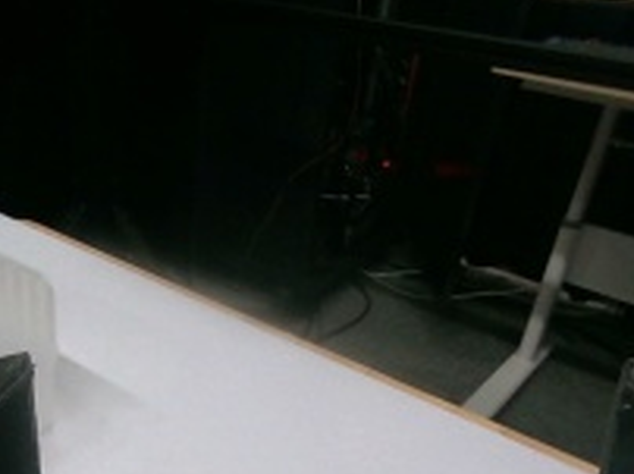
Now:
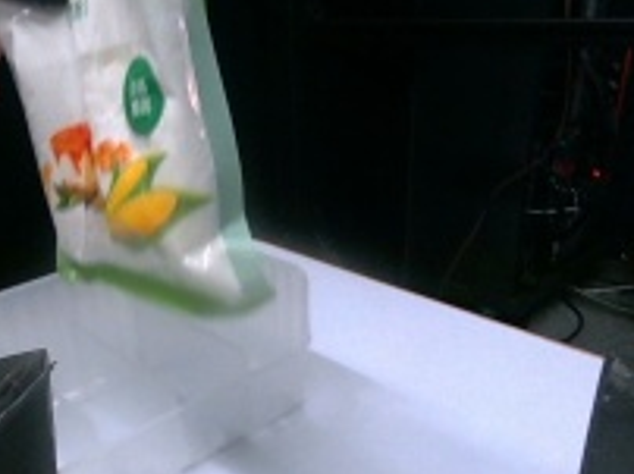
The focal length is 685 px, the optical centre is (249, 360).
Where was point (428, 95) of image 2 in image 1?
[229, 72]
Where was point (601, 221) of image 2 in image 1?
[388, 209]
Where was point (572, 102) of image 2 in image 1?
[366, 93]
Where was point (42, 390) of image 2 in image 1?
on the gripper
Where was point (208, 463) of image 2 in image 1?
out of view
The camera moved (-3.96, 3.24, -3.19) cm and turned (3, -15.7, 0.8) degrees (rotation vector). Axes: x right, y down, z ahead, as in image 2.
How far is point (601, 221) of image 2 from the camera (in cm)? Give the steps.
Same point in image 1: (388, 209)
Lens distortion: small
With the camera's turn undone = (388, 209) rotated by (-3, 15.7, -0.8) degrees = (596, 230)
Shift in y = 230 - 221 = 9 px, too small to triangulate
Depth by eye: about 198.4 cm
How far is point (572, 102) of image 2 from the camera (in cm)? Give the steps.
Same point in image 1: (366, 93)
Lens distortion: small
With the camera's turn undone = (366, 93) rotated by (-3, 15.7, -0.8) degrees = (566, 109)
Shift in y = 109 - 102 = 7 px, too small to triangulate
Depth by eye: about 174.3 cm
